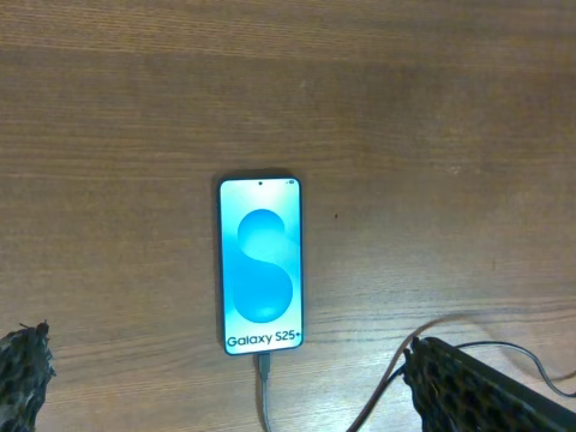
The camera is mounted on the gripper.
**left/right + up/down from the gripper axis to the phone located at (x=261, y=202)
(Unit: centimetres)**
2 to the right, 7 down

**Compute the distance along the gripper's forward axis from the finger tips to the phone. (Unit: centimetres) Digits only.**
24

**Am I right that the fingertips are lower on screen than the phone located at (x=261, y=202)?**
yes

